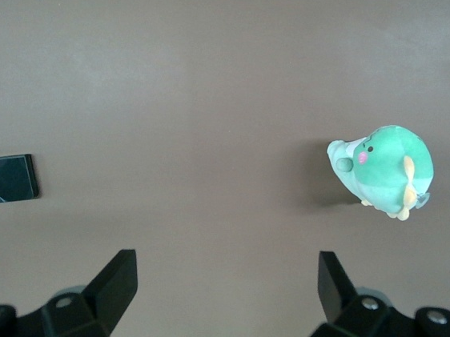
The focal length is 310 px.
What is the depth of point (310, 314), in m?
0.63
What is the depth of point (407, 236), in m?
0.61
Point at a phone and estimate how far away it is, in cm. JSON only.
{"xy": [13, 178], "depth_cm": 56.3}
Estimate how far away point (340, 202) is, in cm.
59.7
